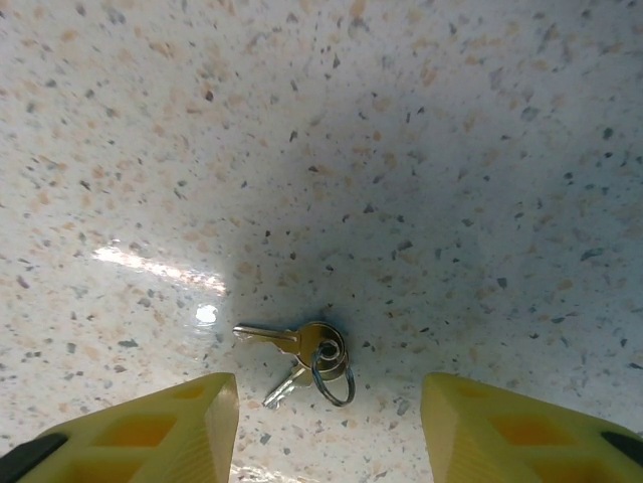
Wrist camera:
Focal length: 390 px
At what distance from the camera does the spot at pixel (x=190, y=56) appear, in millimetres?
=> 91 mm.
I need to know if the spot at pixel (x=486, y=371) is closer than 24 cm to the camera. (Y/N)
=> Y.
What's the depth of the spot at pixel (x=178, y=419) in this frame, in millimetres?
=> 70 mm.
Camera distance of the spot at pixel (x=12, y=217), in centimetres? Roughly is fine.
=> 11 cm.
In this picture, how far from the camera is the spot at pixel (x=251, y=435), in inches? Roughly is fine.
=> 5 in.
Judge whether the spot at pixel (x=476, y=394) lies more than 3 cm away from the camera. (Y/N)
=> Y.
